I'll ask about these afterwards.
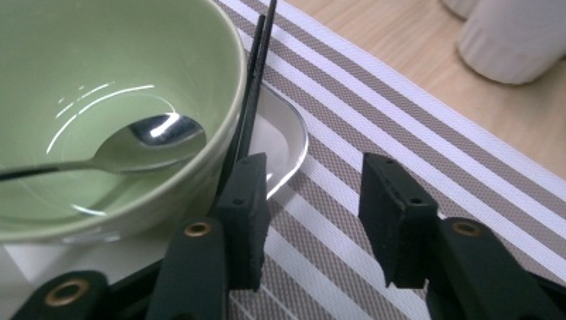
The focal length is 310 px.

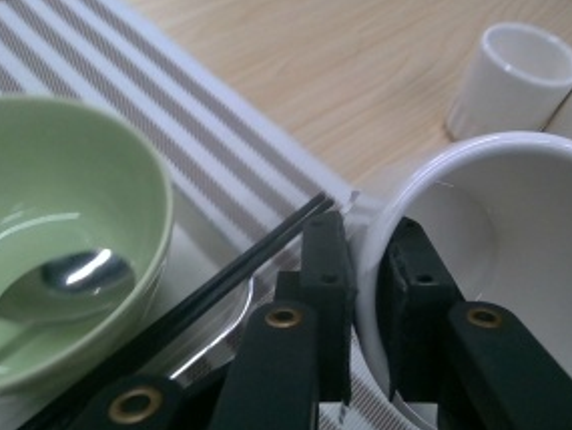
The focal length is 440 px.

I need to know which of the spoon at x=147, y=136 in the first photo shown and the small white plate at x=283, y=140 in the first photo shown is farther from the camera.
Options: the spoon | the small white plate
the small white plate

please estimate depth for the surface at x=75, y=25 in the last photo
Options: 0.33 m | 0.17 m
0.33 m

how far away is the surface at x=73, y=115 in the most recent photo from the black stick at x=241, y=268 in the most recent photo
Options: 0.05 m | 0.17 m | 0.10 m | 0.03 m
0.10 m

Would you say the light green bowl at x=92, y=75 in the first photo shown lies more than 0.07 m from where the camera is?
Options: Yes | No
Yes

